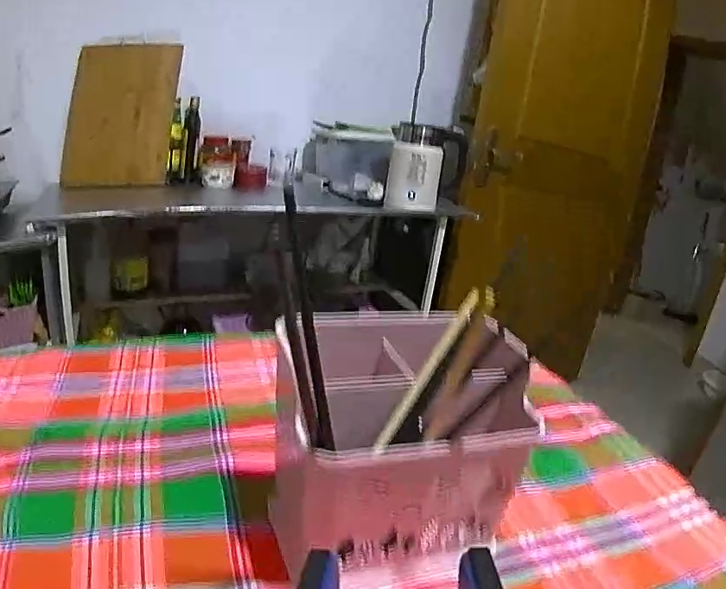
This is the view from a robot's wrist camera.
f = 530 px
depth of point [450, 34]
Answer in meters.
~1.8 m

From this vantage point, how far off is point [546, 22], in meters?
~1.5 m

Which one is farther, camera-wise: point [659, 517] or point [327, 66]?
point [327, 66]

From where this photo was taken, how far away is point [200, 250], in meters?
~1.6 m

